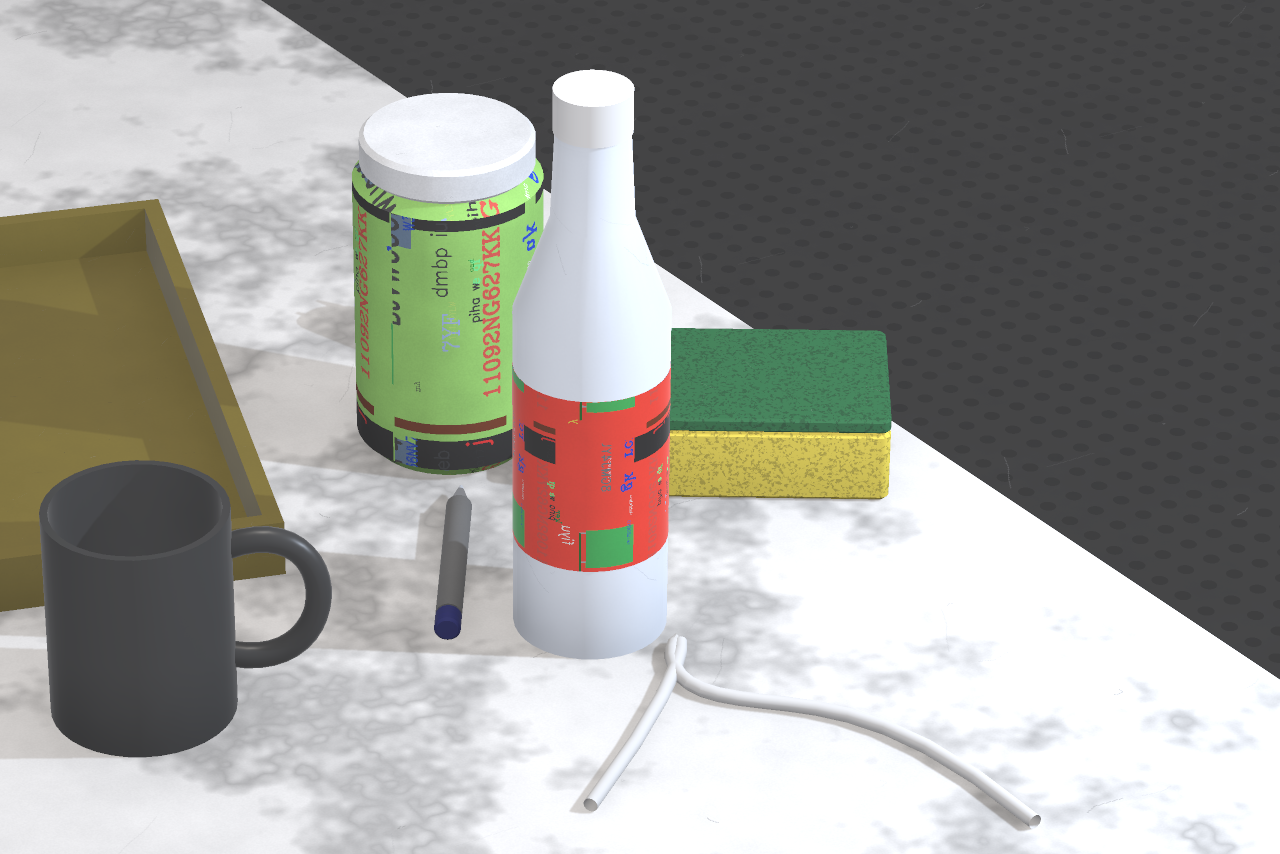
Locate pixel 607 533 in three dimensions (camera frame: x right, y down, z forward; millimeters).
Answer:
(-12, 40, 1910)

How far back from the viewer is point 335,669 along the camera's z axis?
1931 millimetres

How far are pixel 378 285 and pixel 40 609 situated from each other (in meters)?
0.188

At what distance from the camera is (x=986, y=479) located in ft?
10.544

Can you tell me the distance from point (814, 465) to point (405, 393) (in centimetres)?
16.7

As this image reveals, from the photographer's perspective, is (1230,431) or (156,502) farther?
(1230,431)

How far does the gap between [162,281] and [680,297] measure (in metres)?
0.224

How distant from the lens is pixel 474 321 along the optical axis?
2.012 meters

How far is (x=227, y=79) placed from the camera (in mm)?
2356

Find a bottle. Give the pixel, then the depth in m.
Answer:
(591, 396), 1.878 m

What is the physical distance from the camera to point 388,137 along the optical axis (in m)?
2.004

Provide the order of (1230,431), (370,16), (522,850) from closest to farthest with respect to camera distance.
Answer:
1. (522,850)
2. (1230,431)
3. (370,16)

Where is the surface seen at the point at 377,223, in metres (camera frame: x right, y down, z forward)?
(-0.104, -0.081, 2.000)

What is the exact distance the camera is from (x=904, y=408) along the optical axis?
3.289 meters

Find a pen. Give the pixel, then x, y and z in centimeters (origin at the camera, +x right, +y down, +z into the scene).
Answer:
[453,566], at (-7.3, 5.5, 197.5)

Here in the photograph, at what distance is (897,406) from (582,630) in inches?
54.17

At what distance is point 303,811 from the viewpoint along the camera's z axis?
1.850 metres

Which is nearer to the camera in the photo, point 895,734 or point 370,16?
point 895,734

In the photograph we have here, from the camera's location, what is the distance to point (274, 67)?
2.367m
